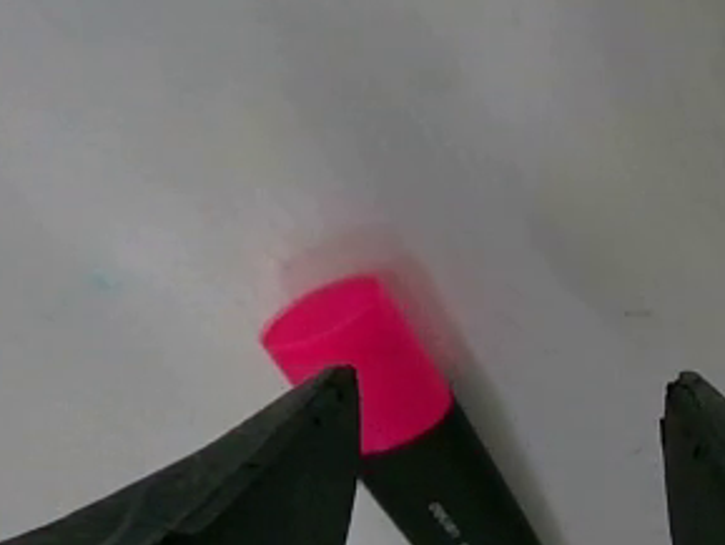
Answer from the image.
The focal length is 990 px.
What is the distance between the camera and the point at x=146, y=189, in mm? Format: JSON -> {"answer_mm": 193}
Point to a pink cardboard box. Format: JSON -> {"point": null}
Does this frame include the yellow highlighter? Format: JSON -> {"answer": false}
Quick one: the point at x=645, y=523 or the point at x=405, y=269, which is farther out from the camera? Format: JSON -> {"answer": "point at x=645, y=523"}
